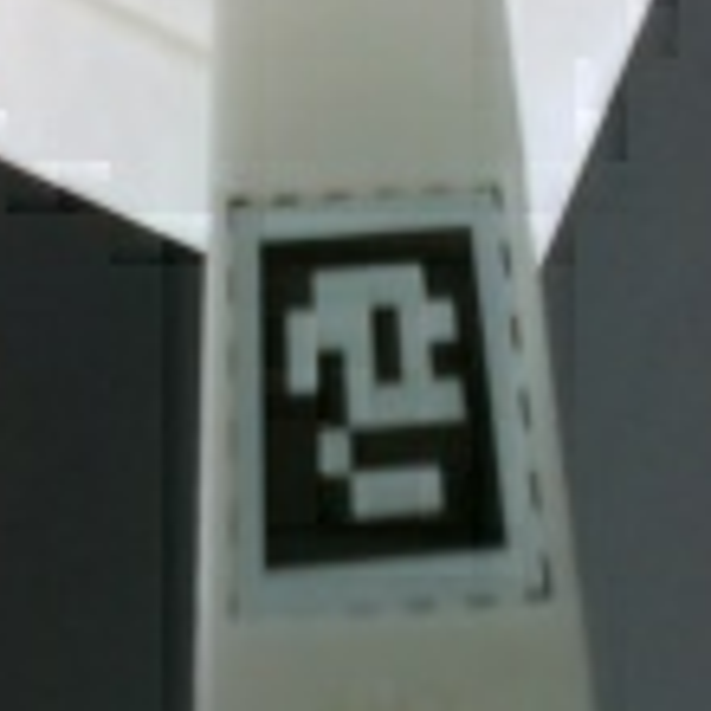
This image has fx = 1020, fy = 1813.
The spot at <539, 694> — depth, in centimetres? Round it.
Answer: It's about 7 centimetres away.
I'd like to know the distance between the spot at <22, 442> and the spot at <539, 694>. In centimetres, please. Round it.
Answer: Approximately 17 centimetres.
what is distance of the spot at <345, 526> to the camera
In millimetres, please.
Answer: The spot at <345, 526> sits about 76 millimetres away.
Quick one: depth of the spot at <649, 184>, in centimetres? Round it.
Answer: Maybe 20 centimetres.
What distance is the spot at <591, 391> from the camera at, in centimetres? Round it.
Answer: The camera is 23 centimetres from the spot at <591, 391>.
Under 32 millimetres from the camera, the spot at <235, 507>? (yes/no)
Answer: no
